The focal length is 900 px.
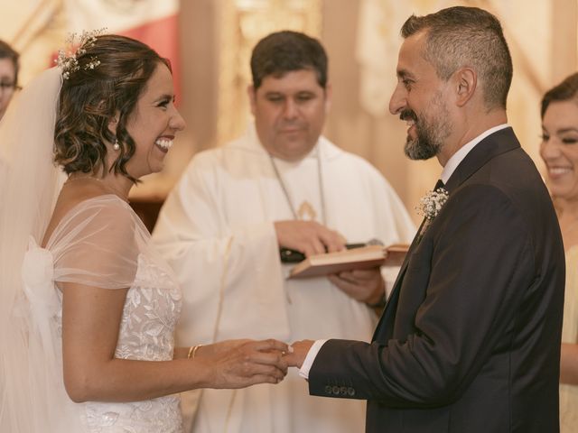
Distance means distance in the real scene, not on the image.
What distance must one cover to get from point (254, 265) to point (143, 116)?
135cm

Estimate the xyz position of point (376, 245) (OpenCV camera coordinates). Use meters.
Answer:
(0.38, 0.13, 3.99)

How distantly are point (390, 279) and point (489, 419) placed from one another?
1872mm

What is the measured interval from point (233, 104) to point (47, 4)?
5.23 ft

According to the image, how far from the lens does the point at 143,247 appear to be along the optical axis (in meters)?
3.09

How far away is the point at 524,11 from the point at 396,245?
411 cm

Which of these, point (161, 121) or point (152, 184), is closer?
point (161, 121)

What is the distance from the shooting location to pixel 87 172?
3.08m

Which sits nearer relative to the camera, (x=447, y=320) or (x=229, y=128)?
(x=447, y=320)

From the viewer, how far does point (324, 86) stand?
467cm

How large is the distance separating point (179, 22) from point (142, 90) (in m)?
4.26

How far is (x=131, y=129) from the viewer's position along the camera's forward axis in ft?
10.2

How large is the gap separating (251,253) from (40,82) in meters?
1.50

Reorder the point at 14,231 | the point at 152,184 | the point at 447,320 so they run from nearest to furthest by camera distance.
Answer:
the point at 447,320, the point at 14,231, the point at 152,184

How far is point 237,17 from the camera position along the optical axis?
23.6ft

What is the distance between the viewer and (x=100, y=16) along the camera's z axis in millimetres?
6871

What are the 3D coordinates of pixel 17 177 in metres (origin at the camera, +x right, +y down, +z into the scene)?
(-0.95, -0.14, 3.16)

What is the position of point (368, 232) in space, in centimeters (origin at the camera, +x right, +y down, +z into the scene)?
(42, 8, 476)

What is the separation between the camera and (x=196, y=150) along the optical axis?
720 centimetres

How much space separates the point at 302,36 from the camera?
15.2 ft

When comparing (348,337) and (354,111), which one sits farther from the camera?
(354,111)

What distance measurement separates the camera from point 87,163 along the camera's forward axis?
3055 mm

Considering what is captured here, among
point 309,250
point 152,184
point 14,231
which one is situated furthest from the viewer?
point 152,184
